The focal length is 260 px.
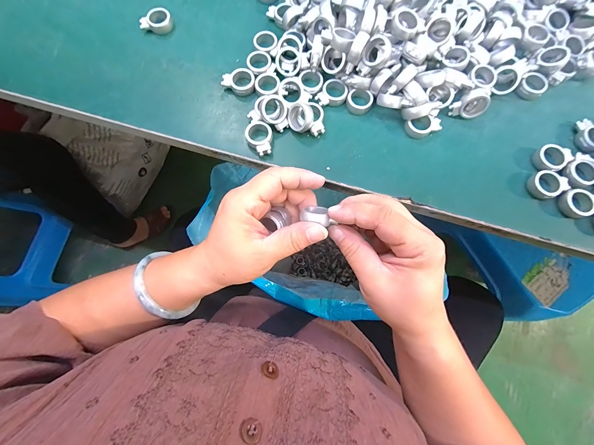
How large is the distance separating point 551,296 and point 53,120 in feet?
3.710

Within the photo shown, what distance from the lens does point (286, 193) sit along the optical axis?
21.5 cm

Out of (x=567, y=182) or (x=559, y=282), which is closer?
(x=567, y=182)

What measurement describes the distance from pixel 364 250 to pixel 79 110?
1.031 ft

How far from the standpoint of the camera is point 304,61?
0.862 ft

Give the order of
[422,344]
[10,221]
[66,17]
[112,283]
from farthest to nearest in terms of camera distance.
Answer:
[10,221] → [66,17] → [112,283] → [422,344]

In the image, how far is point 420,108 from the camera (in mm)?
246

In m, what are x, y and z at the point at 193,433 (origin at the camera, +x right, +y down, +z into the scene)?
(-0.059, 0.120, 0.148)

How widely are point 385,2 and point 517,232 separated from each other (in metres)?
0.254

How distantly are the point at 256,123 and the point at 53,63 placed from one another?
23.5 cm

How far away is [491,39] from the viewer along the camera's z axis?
0.267 m

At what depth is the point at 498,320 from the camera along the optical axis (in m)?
0.448

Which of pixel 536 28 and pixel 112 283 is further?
pixel 536 28

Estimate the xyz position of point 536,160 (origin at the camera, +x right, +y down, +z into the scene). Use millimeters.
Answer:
(232, -60, 251)

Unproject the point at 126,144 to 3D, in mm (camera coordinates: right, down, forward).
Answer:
(-533, -244, 810)

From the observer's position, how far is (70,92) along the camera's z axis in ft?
0.895

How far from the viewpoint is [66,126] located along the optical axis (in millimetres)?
667

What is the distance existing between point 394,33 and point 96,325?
0.383 metres

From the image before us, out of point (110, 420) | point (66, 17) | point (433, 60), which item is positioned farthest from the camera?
point (66, 17)

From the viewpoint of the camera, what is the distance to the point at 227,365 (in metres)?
0.184

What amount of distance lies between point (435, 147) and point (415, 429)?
9.90 inches

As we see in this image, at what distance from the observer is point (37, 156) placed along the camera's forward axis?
2.064 feet
